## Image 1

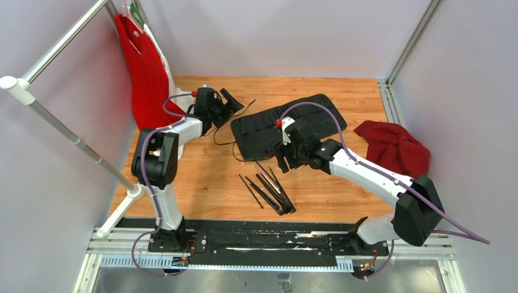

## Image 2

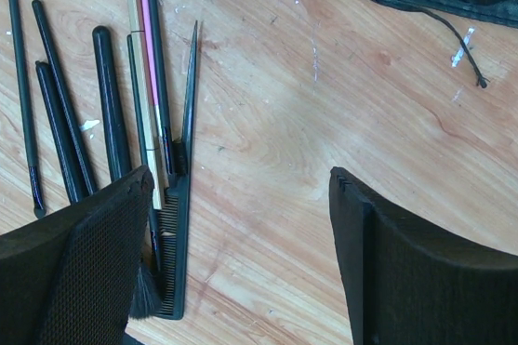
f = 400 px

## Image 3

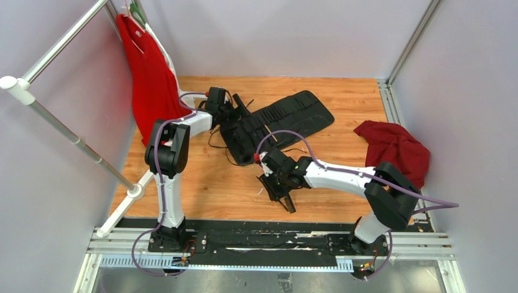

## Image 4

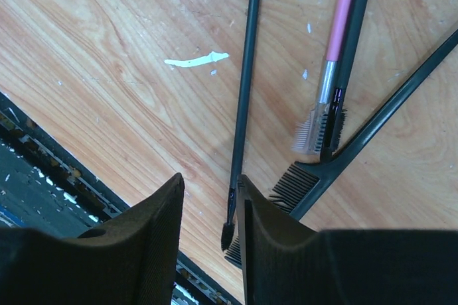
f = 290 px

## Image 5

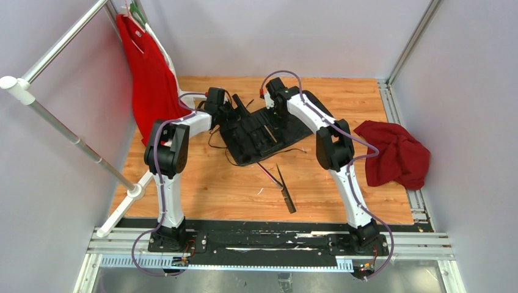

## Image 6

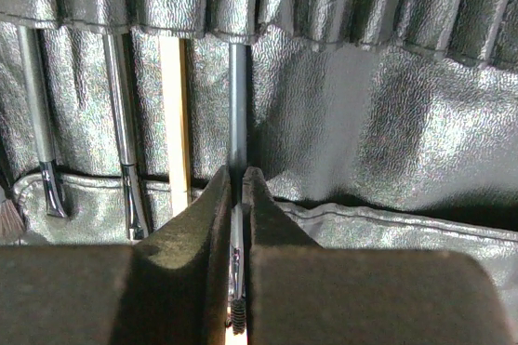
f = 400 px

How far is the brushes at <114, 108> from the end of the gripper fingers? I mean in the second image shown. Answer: 13.4 cm
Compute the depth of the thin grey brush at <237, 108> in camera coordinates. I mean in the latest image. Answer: 13.3 cm
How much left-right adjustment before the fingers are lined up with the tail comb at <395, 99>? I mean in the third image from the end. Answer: Right by 8.8 cm
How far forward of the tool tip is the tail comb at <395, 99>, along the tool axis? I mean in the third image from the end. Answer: 2.2 cm
